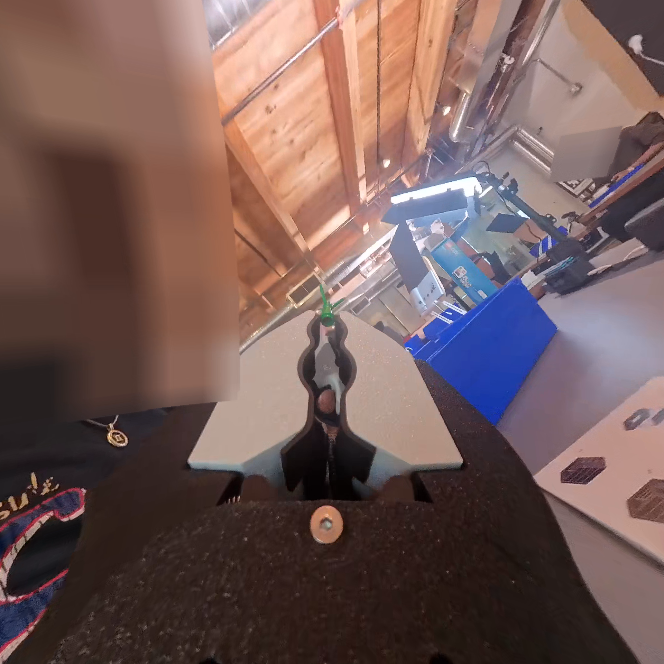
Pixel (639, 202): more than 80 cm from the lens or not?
Yes.
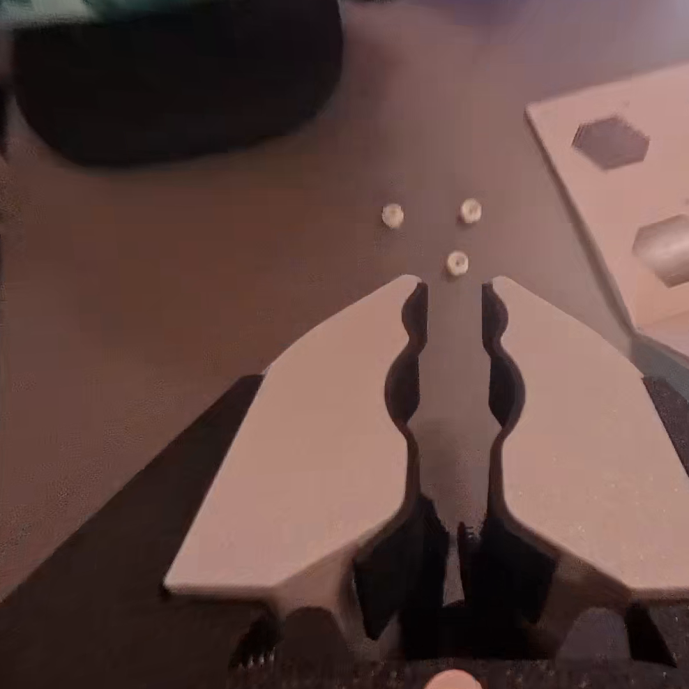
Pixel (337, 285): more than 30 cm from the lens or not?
No.
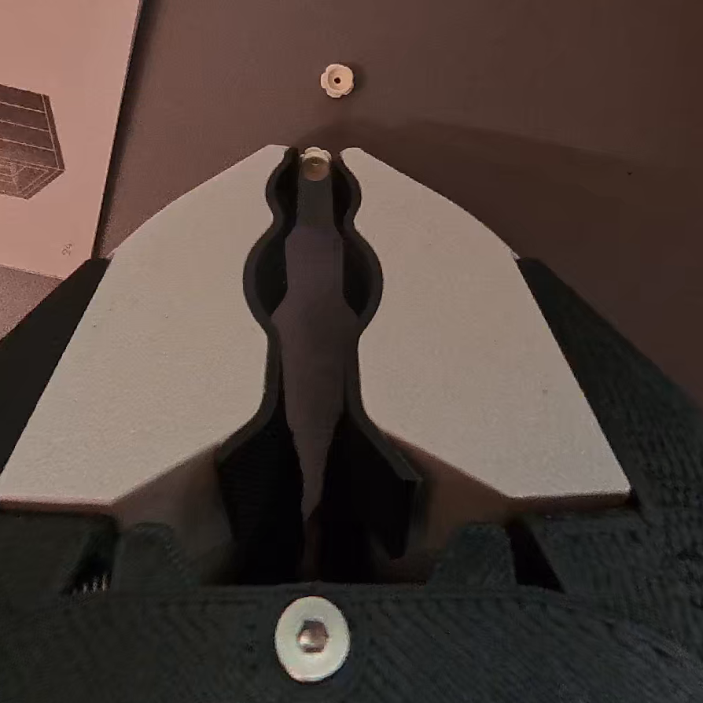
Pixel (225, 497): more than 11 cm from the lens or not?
No.
